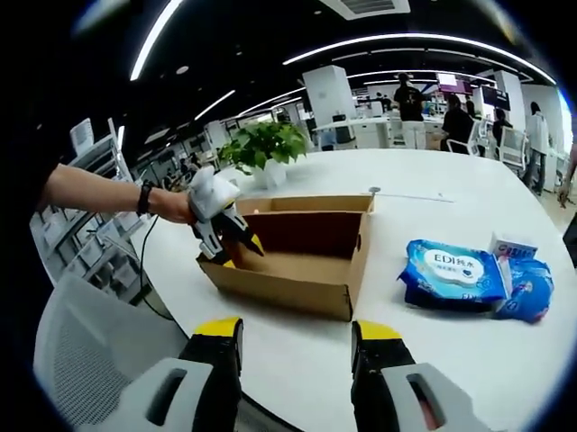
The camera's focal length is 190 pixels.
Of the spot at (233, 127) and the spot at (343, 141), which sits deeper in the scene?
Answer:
the spot at (233, 127)
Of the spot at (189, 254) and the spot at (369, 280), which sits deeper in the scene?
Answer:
the spot at (189, 254)
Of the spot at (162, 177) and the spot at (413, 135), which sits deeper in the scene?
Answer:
the spot at (162, 177)
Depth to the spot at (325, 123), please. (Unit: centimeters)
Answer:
490cm
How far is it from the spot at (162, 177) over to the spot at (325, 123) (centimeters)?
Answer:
511cm
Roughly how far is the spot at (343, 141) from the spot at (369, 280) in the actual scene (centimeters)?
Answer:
420cm
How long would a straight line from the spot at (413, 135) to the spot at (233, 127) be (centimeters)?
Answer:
516cm
